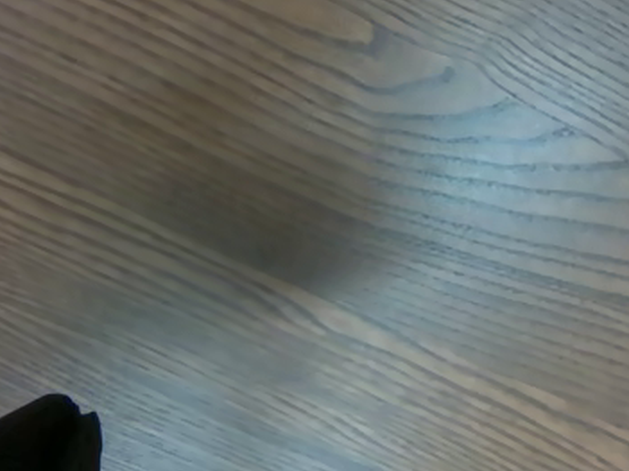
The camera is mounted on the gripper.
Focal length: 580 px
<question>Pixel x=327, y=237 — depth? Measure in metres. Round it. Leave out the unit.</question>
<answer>0.27</answer>
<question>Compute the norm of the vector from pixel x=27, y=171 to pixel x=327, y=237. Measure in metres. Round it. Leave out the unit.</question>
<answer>0.14</answer>
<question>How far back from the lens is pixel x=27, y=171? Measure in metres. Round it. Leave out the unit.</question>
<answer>0.27</answer>
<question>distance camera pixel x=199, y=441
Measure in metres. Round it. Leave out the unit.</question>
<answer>0.30</answer>
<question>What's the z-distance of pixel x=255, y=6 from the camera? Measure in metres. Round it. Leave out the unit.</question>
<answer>0.25</answer>
